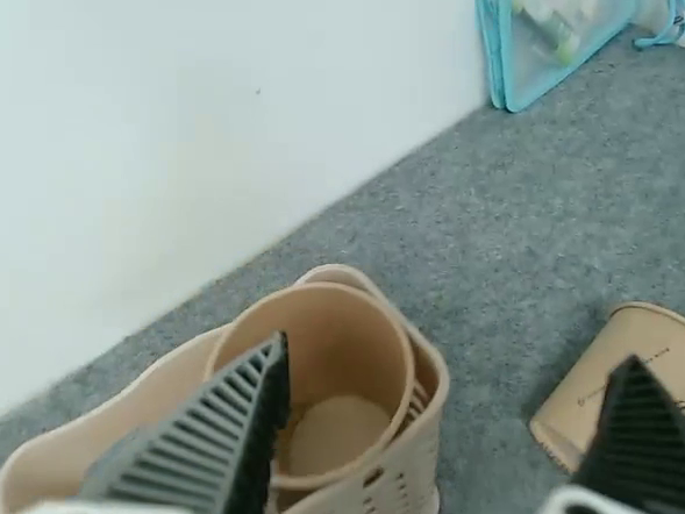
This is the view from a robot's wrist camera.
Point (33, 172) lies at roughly 29.8 centimeters from the camera.
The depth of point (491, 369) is 32.4 centimeters.
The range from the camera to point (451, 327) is 34.3 centimeters.
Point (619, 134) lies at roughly 41.4 centimeters from the camera.
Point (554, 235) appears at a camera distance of 37.1 centimeters.
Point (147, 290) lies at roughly 39.6 centimeters from the camera.
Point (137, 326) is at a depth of 40.9 centimeters.
